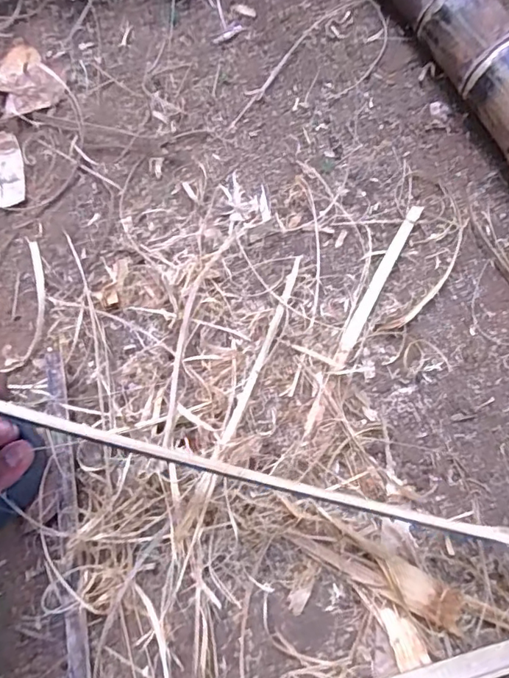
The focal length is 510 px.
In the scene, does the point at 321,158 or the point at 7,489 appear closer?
the point at 7,489

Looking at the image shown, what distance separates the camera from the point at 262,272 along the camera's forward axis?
530 mm

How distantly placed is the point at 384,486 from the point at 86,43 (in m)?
0.629

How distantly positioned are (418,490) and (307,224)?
0.288 m

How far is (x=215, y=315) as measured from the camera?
51.2 cm

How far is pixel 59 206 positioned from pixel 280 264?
0.841 feet

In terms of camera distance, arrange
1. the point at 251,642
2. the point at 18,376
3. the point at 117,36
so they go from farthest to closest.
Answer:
the point at 117,36 > the point at 18,376 > the point at 251,642

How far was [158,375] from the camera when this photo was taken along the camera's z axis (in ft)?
1.682

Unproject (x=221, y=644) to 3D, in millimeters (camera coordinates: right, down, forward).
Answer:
(-24, 259, 443)

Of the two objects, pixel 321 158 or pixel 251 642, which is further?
pixel 321 158

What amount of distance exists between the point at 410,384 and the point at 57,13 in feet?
2.108

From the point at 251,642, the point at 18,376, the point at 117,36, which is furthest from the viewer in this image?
the point at 117,36

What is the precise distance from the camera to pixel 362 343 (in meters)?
0.487

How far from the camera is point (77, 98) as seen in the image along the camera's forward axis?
23.86 inches

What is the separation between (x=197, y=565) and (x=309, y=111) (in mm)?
496

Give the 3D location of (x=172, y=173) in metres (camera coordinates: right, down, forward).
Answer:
(-0.086, -0.187, 0.577)

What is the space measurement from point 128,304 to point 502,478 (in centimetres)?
40.1

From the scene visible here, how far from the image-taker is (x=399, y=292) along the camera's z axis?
19.88 inches

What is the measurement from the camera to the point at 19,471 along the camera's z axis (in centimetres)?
46.6

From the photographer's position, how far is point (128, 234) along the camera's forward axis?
562 mm

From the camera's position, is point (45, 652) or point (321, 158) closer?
point (45, 652)

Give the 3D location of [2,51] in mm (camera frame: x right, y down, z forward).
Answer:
(-306, -359, 660)

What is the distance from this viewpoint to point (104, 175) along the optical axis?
0.585 meters
